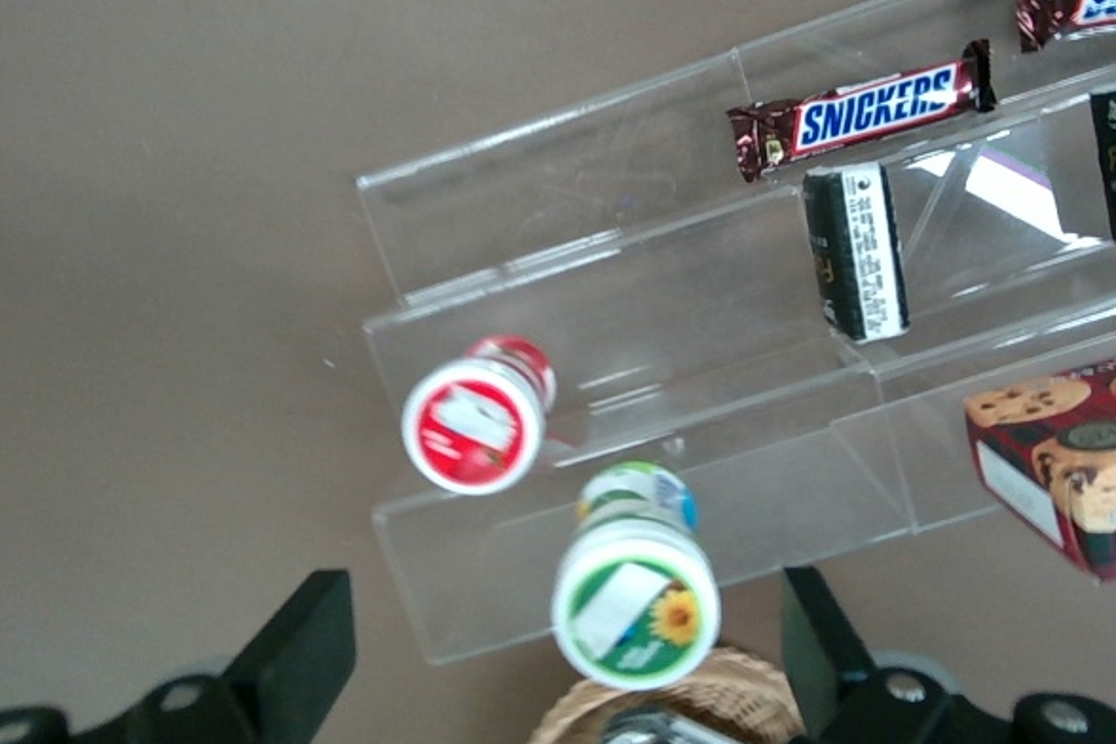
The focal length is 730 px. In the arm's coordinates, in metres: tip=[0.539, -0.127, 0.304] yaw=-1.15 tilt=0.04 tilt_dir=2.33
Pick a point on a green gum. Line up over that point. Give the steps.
Green gum: at (636, 596)
Going straight down, the gripper lands at: (619, 340)
Error right in the image ≈ 0.013 m
Error up in the image ≈ -0.047 m
Image right, in the arm's axes = (cos(yaw), sin(yaw)) = (cos(-1.15), sin(-1.15)) = (0.408, -0.913)
Image up, in the arm's axes = (-sin(yaw), cos(yaw)) = (0.913, 0.408)
Move = error right * image right + error up * image up = 0.013 * (0.408, -0.913) + (-0.047) * (0.913, 0.408) = (-0.038, -0.031) m
Goal = tip + move = (0.539, -0.127) + (-0.038, -0.031) = (0.501, -0.158) m
Distance to move = sqrt((-0.038)^2 + (-0.031)^2) = 0.049 m
Lined up before moving (within 0.02 m)? 0.049 >= 0.02, so no
